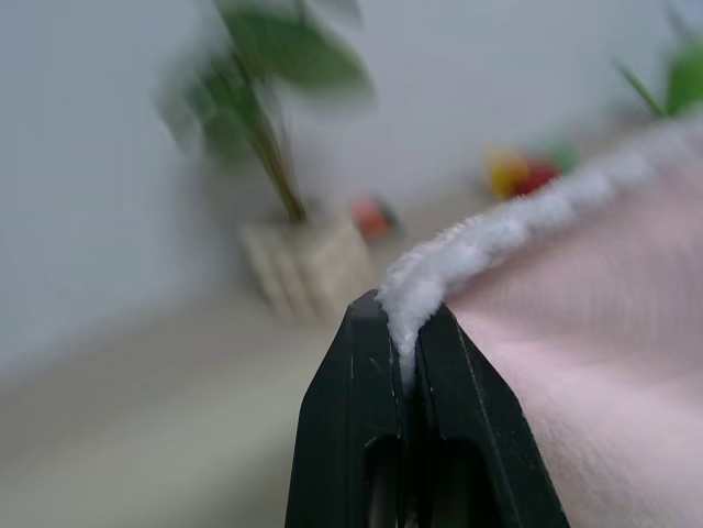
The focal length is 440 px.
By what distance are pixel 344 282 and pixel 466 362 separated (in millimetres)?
342

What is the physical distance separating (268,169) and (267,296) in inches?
4.70

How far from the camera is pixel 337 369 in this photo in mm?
66

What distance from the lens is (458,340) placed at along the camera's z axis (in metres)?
0.071

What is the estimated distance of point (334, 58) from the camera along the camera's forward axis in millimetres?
311

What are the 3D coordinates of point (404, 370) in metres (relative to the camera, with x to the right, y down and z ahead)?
(0.009, 0.017, 0.070)

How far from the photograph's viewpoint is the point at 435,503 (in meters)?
0.062

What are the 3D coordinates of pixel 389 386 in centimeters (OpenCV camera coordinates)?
(0.5, 1.8, 6.3)

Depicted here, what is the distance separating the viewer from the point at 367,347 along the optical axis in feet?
0.228

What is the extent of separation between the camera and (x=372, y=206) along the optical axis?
0.513 metres

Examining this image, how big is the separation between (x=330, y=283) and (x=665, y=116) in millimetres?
472

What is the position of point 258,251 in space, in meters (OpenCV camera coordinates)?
(-0.082, -0.013, 0.381)

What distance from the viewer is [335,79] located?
1.011 feet

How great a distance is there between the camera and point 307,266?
0.369 meters

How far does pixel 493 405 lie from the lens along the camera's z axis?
6.2cm

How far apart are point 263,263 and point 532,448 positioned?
1.133ft
